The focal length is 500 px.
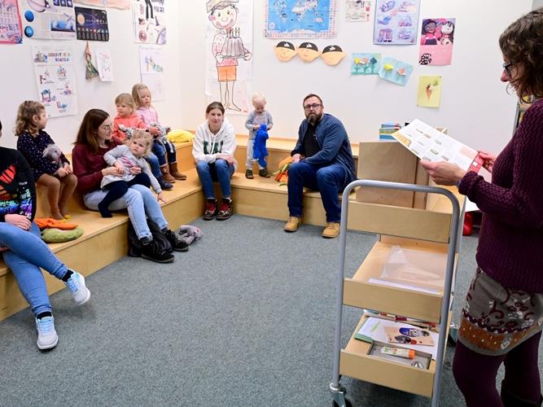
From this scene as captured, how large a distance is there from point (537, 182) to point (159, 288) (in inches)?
86.9

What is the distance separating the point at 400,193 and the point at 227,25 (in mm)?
3441

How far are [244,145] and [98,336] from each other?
264cm

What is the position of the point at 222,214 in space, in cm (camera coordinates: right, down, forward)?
(-40, 9, 409)

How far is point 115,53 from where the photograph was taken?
416 centimetres

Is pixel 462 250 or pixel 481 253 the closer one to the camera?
pixel 481 253

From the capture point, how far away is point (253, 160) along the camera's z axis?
444 centimetres

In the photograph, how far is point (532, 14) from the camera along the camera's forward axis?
45.1 inches

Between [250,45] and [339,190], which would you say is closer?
[339,190]

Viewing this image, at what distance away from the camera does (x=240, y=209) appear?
14.0ft

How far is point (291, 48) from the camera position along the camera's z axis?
15.0 ft

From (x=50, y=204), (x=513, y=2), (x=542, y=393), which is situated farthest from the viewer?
(x=513, y=2)

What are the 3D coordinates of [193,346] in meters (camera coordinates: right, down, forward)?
(-0.35, 0.65, 2.28)

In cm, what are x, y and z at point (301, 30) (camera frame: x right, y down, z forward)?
(27, -156, 452)

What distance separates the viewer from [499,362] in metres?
1.33

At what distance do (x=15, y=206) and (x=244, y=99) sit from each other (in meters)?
2.73

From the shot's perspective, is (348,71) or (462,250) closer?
(462,250)

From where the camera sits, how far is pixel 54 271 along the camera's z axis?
251 cm

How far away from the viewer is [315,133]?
13.1 ft

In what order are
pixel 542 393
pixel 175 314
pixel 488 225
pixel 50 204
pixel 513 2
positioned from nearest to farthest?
pixel 488 225 → pixel 542 393 → pixel 175 314 → pixel 50 204 → pixel 513 2

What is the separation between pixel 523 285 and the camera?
121cm

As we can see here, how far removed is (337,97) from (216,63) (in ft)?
4.10

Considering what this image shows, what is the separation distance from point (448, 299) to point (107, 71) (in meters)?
3.44
